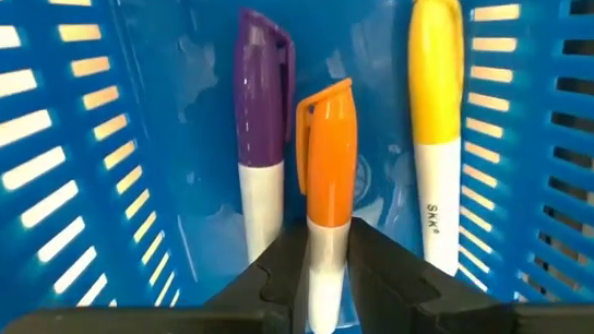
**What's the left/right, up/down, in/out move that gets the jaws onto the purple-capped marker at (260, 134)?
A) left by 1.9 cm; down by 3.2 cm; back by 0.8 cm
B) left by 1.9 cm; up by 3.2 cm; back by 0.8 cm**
B

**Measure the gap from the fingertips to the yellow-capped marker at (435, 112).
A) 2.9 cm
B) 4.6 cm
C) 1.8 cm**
B

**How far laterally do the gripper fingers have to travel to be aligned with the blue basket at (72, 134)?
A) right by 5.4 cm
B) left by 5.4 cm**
B

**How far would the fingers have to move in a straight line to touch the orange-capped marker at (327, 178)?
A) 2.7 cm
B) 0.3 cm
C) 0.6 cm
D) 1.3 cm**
A

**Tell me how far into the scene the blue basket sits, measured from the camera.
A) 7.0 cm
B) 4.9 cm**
A

